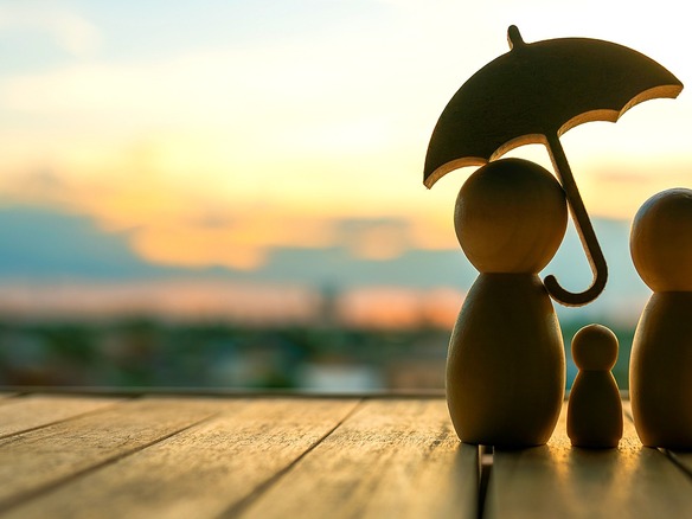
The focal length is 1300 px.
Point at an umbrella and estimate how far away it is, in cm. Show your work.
Pixel: (545, 115)
Endpoints: (427, 186), (623, 46)
Apparent size = √((623 - 427)² + (186 - 46)²) = 241 px
Physical size ≈ 5.1 cm
Distance from the camera = focal length × physical size / apparent size = 1300 × 5.1 / 241 = 27.5 cm
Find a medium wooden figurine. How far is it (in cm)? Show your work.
Pixel: (679, 324)
Endpoints: (679, 188), (681, 449)
Apparent size = √((681 - 679)² + (449 - 188)²) = 261 px
Physical size ≈ 5.4 cm
Distance from the camera = focal length × physical size / apparent size = 1300 × 5.4 / 261 = 26.9 cm
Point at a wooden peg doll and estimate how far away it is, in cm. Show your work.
Pixel: (508, 308)
Endpoints: (504, 446), (513, 159)
Apparent size = √((513 - 504)² + (446 - 159)²) = 287 px
Physical size ≈ 5.9 cm
Distance from the camera = focal length × physical size / apparent size = 1300 × 5.9 / 287 = 26.7 cm
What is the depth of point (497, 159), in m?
0.280
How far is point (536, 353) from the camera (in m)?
0.266
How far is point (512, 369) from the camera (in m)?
0.265
